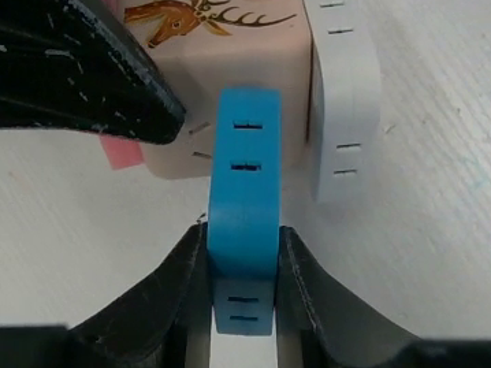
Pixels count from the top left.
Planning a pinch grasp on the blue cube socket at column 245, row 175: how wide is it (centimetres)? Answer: I'd say 1.6 centimetres.
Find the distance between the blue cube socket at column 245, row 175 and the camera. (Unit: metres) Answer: It's about 0.125 metres away.
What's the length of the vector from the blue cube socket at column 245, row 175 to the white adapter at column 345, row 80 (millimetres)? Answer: Approximately 44 millimetres.
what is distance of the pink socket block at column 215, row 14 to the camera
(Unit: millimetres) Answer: The depth is 152 millimetres.
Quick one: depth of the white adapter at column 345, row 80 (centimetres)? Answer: That's 14.8 centimetres.
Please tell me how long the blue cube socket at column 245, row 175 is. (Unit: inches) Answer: 2.5 inches end to end.
